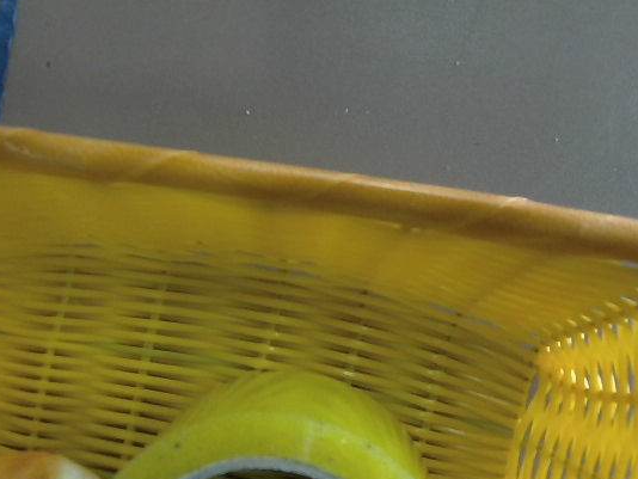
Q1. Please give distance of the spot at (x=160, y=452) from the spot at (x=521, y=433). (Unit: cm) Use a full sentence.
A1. Taking depth into account, the spot at (x=160, y=452) and the spot at (x=521, y=433) are 12.2 centimetres apart.

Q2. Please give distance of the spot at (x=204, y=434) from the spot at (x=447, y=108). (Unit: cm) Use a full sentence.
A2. Taking depth into account, the spot at (x=204, y=434) and the spot at (x=447, y=108) are 14.4 centimetres apart.

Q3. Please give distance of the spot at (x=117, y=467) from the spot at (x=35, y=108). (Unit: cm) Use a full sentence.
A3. Taking depth into account, the spot at (x=117, y=467) and the spot at (x=35, y=108) are 14.3 centimetres apart.

